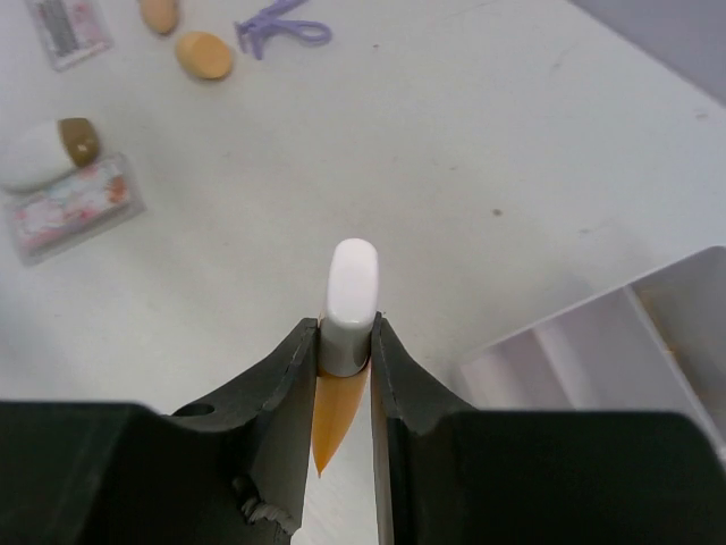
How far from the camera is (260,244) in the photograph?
1.282 feet

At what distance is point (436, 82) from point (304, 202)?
0.17m

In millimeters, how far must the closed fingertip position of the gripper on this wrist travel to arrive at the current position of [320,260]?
238

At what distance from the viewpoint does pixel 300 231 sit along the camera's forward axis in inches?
15.40

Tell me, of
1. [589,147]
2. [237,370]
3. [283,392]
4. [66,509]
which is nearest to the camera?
[66,509]

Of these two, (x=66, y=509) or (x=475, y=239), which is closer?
(x=66, y=509)

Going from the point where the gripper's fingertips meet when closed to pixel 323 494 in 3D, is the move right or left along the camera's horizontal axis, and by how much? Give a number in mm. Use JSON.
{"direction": "left", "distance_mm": 24}

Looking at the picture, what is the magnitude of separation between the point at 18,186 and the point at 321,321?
17.09 inches

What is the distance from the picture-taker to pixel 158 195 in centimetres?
41.1

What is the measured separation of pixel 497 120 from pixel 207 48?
0.915 ft

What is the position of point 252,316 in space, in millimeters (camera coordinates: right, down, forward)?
(-93, 31, 374)

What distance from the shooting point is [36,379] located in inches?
14.73

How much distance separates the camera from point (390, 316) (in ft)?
1.20

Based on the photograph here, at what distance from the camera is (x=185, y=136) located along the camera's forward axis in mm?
426

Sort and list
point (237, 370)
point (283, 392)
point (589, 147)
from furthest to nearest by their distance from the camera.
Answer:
point (589, 147) > point (237, 370) > point (283, 392)

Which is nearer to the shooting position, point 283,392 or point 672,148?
point 283,392

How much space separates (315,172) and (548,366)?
256 millimetres

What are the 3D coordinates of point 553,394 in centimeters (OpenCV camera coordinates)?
(11.6, 7.1, 27.1)

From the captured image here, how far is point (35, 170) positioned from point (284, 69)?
0.823ft

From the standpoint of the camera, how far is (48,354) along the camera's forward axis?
1.244 feet

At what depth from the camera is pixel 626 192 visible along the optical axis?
377mm

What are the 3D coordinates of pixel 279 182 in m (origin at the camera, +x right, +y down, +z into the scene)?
(-0.076, -0.088, 0.405)

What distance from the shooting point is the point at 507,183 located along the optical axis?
1.273 feet

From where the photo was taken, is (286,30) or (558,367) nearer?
(558,367)

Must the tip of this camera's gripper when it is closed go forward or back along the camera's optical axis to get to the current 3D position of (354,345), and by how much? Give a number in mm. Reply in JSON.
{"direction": "back", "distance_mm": 18}

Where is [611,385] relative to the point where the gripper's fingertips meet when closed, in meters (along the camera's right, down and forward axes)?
(0.160, 0.049, 0.123)
